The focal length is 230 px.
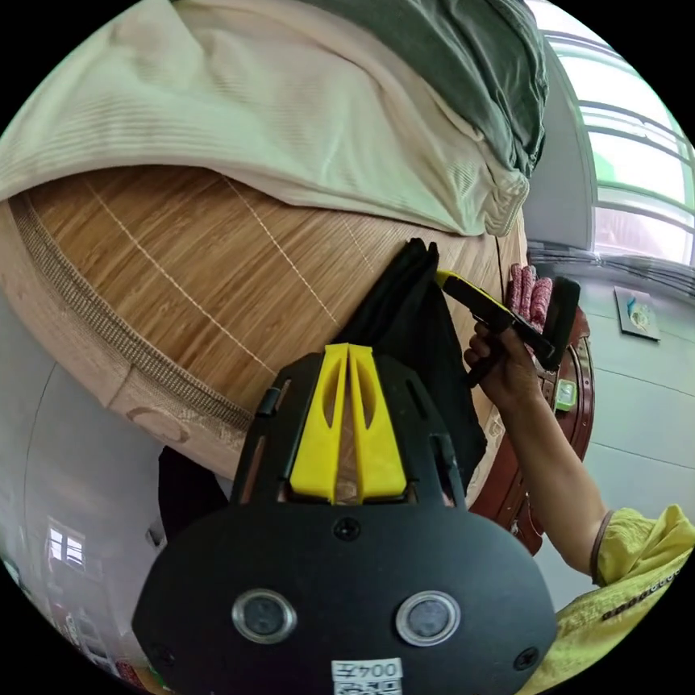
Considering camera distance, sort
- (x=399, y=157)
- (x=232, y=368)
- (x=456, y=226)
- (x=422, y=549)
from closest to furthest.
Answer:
(x=422, y=549) → (x=232, y=368) → (x=399, y=157) → (x=456, y=226)

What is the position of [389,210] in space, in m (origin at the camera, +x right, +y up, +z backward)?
(0.049, 0.161, -0.235)

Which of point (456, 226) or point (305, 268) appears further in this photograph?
point (456, 226)

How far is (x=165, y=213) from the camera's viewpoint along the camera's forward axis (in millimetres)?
101

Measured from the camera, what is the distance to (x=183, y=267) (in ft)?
0.39

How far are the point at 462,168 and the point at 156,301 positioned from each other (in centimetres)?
43.0

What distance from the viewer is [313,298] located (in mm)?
198

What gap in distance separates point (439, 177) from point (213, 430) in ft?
1.36

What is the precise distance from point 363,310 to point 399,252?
10.6cm

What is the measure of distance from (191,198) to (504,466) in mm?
1620

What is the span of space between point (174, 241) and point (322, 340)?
14.8cm

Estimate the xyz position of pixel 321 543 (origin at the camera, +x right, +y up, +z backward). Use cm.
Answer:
(-0.6, -4.7, -4.2)

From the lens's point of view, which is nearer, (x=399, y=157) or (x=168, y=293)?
(x=168, y=293)

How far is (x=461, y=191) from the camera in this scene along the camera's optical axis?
31.7cm

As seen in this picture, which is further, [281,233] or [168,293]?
[281,233]

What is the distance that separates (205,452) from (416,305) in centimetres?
29.4

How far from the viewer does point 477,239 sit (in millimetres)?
494

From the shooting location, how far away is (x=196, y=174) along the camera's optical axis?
0.348ft

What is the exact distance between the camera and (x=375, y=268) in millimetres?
251

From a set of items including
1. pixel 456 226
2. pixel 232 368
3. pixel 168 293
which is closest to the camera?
pixel 168 293

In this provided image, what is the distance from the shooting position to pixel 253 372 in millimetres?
168

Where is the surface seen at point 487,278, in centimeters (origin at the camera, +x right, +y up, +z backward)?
(41.7, 20.7, -58.4)

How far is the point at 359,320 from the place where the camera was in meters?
0.24
